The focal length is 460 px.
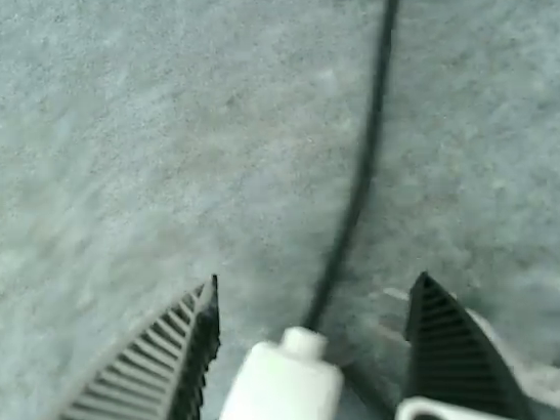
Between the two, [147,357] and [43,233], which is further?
[43,233]

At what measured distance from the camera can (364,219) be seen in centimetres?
16.3

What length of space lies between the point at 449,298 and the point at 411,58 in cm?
10.0

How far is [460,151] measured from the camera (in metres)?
0.162

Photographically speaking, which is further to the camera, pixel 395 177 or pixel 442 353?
pixel 395 177

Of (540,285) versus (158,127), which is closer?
(540,285)

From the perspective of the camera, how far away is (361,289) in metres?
0.158

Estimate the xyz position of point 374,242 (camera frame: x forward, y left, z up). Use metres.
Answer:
(0.161, -0.033, -0.011)

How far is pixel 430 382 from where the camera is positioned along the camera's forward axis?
86mm

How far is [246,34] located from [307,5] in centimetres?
2.8

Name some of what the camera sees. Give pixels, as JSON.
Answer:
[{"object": "thin black cable", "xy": [365, 160]}]

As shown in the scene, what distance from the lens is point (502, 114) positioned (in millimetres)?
161

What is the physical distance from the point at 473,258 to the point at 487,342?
6.2 centimetres

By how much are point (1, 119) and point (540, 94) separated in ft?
0.740

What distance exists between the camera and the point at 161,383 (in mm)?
87

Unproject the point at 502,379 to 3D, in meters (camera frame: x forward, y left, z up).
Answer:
(0.085, -0.040, -0.030)

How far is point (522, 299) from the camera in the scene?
146 millimetres

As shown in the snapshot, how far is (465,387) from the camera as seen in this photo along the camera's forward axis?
0.084m
